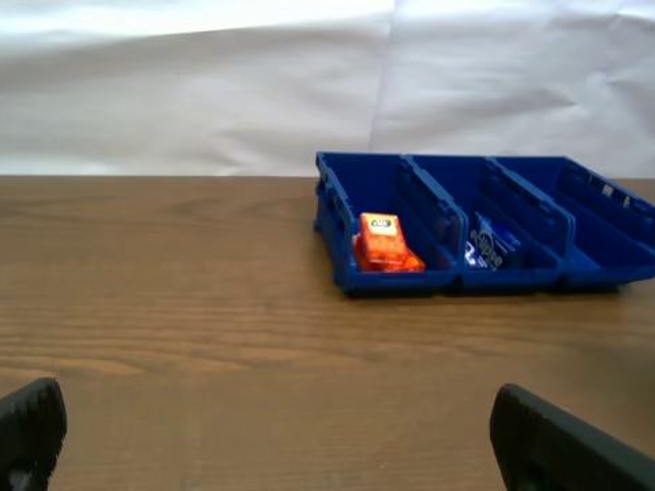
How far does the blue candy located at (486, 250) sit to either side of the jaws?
19.7 centimeters to the right.
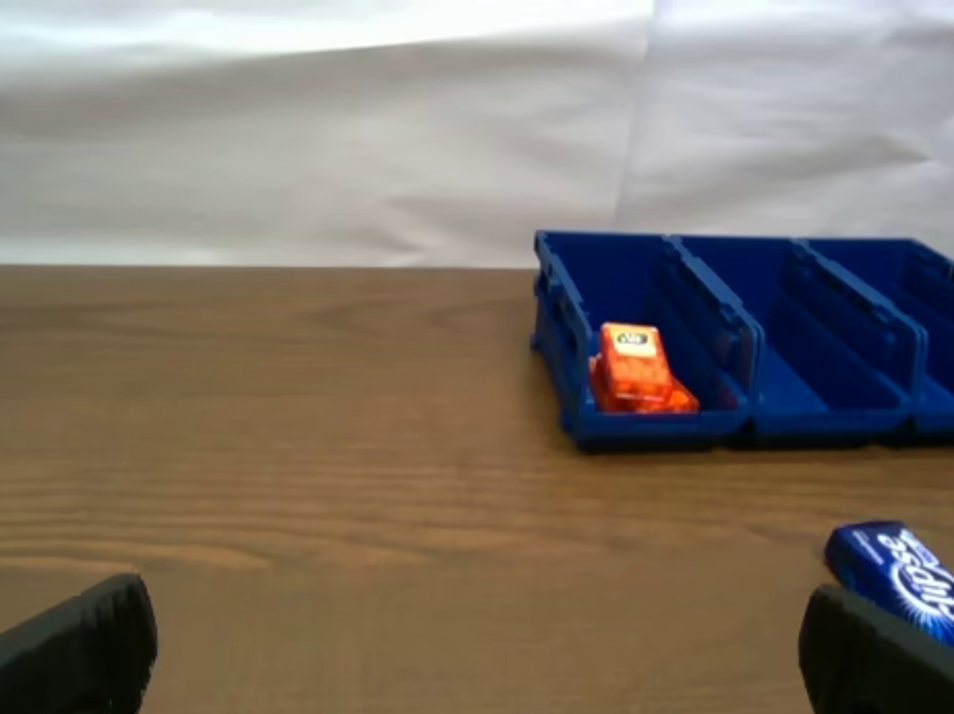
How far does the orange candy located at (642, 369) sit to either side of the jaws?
8.6 centimeters to the right.
